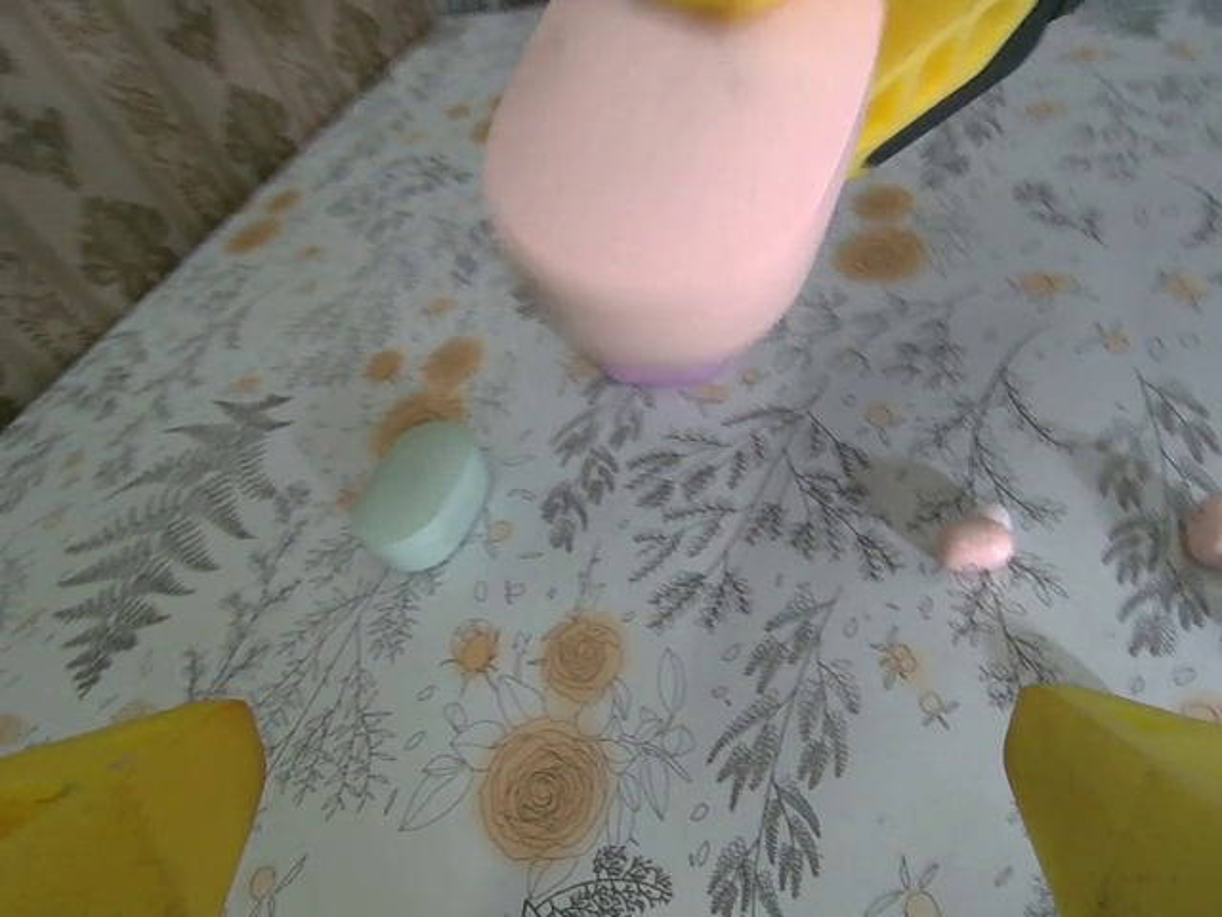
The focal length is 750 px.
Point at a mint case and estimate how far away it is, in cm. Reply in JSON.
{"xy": [424, 493], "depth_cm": 27.1}
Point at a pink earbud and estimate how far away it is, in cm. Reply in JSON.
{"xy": [978, 545], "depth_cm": 22.0}
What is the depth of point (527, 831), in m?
0.21
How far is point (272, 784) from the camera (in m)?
0.24
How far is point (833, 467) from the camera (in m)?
0.27
